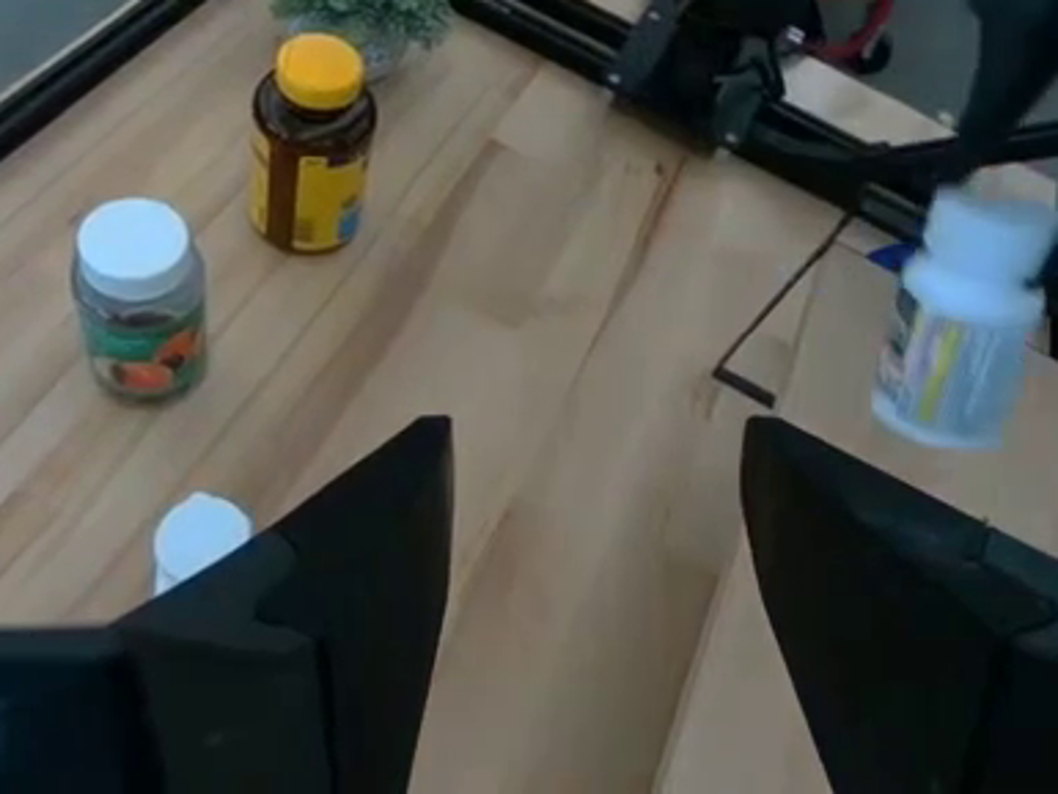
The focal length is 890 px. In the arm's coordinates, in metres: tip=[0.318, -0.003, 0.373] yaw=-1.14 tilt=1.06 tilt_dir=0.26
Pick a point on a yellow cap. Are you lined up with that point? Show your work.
Yellow cap: pixel (320, 70)
Where the gripper would land if lowered vertically: below the picture
Gap right in the picture ≈ -0.064 m
Gap up in the picture ≈ 0.359 m
Picture right, in the arm's axes = (cos(yaw), sin(yaw)) = (cos(-1.14), sin(-1.14)) = (0.418, -0.909)
Picture up, in the arm's axes = (-sin(yaw), cos(yaw)) = (0.909, 0.418)
Move = gap right × picture right + gap up × picture up = -0.064 × (0.418, -0.909) + 0.359 × (0.909, 0.418) = (0.300, 0.208) m
New position = tip + move = (0.318, -0.003) + (0.300, 0.208) = (0.618, 0.205) m
Length of the move = √(0.300² + 0.208²) = 0.365 m
Lined up (within 0.02 m)? 0.365 ≥ 0.02, so no
